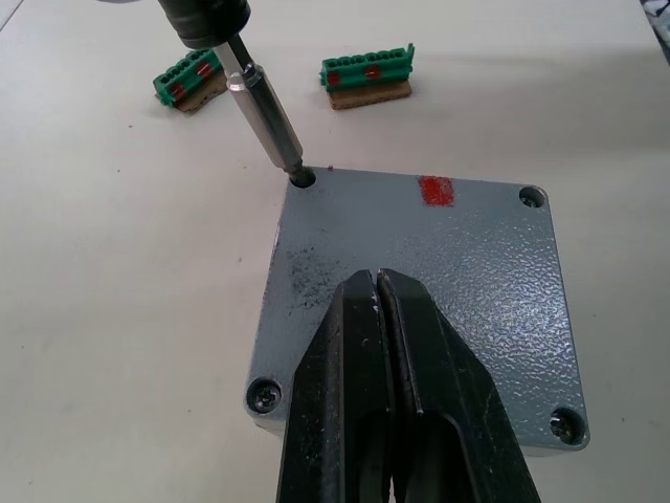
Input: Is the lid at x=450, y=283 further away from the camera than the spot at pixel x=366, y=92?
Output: No
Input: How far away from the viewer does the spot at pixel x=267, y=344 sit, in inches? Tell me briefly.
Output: The z-distance from the camera to the spot at pixel x=267, y=344 is 3.6 in.
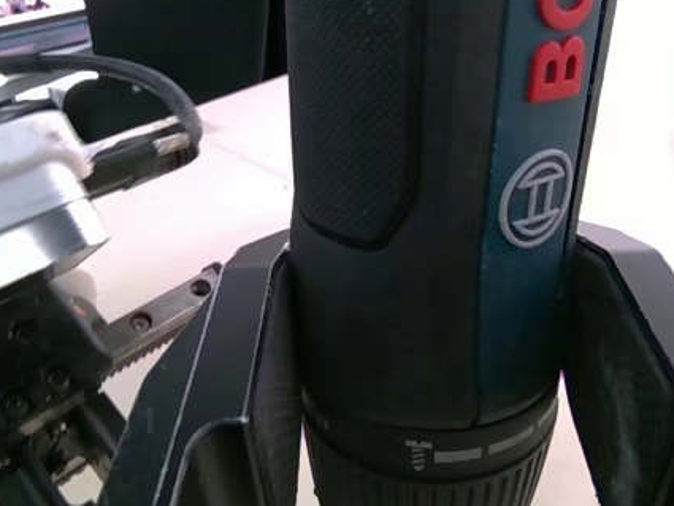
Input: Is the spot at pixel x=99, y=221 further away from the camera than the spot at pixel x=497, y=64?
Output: Yes
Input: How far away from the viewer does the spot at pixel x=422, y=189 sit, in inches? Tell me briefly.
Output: The z-distance from the camera to the spot at pixel x=422, y=189 is 2.6 in.
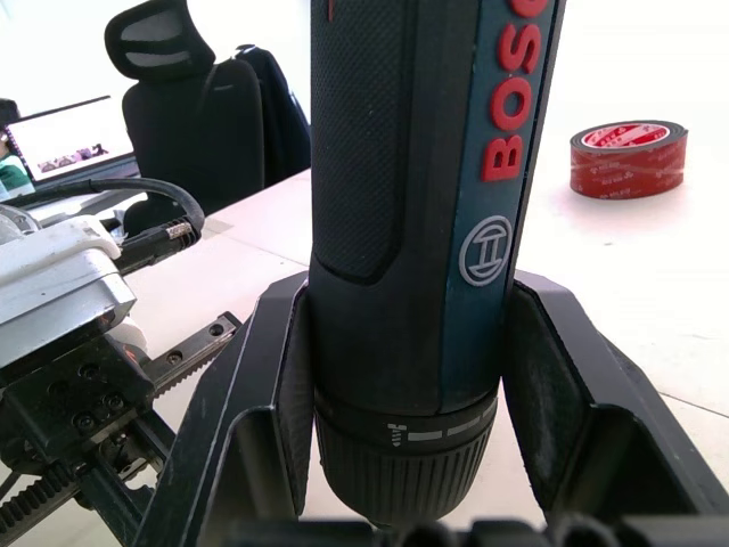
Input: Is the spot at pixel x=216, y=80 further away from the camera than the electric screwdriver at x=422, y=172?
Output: Yes
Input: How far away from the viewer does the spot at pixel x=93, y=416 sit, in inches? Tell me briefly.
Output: The z-distance from the camera to the spot at pixel x=93, y=416 is 5.2 in.
